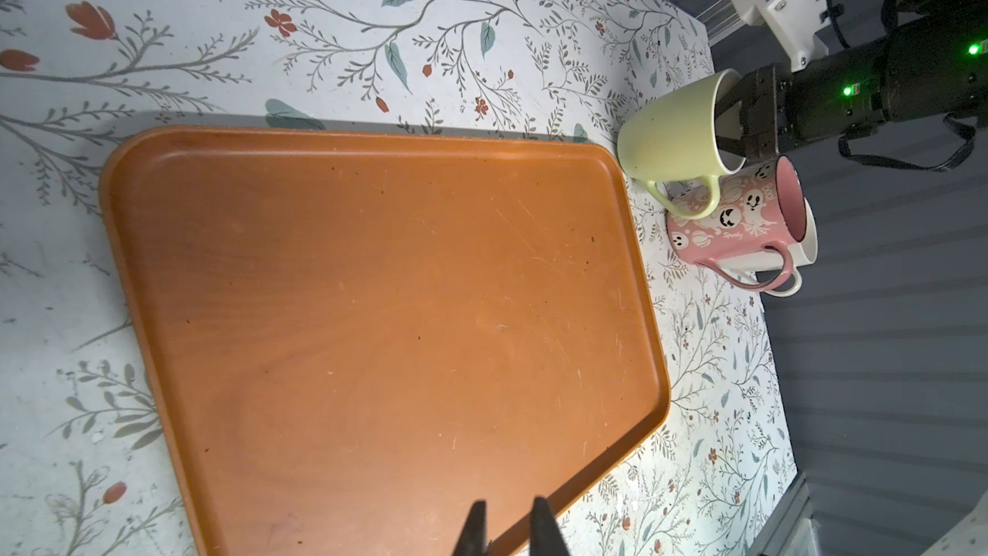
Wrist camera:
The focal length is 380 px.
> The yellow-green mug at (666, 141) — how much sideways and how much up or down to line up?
Right by 15 centimeters; up by 6 centimeters
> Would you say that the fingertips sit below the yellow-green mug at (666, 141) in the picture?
Yes
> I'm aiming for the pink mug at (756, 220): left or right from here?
Right
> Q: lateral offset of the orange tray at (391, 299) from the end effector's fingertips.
Left by 7 centimeters
